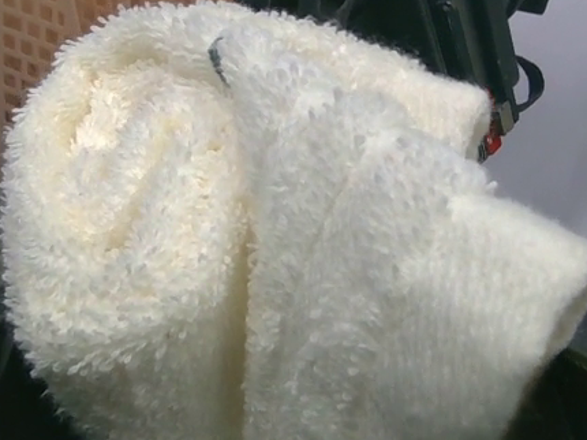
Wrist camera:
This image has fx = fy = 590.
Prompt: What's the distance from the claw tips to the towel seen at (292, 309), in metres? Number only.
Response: 0.067

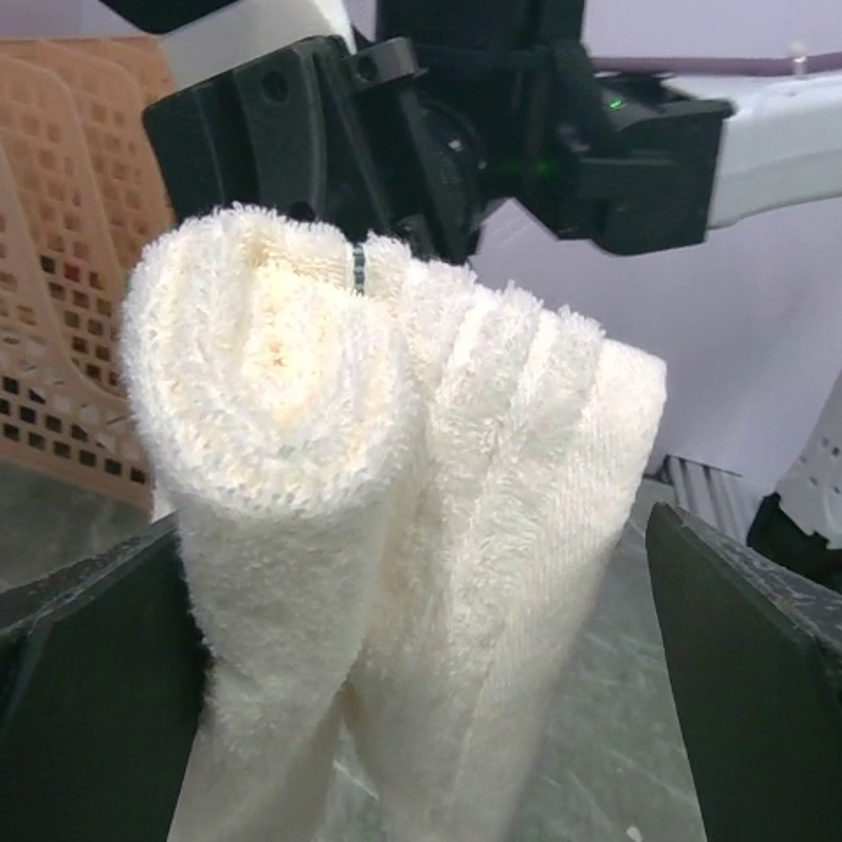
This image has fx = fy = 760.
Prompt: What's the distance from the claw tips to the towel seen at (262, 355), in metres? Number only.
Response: 0.054

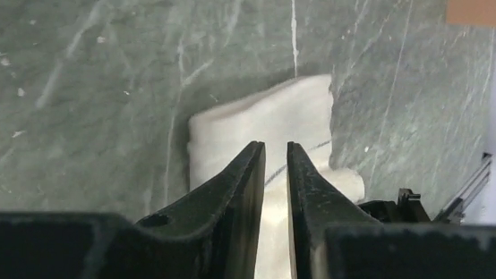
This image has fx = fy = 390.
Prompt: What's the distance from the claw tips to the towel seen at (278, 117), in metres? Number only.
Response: 0.157

